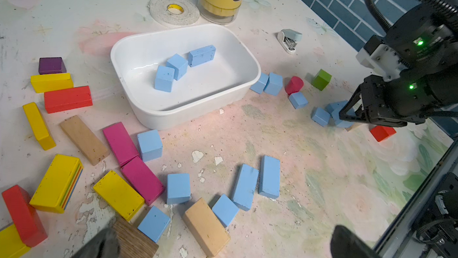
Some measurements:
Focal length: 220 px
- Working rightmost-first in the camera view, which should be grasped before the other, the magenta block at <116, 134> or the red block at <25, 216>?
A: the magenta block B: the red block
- A: the magenta block
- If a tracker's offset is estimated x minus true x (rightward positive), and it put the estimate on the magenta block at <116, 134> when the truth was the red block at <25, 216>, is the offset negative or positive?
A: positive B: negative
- A: positive
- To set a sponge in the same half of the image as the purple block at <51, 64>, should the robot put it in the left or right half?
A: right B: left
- B: left
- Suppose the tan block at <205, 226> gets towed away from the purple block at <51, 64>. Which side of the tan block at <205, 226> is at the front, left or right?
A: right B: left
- A: right
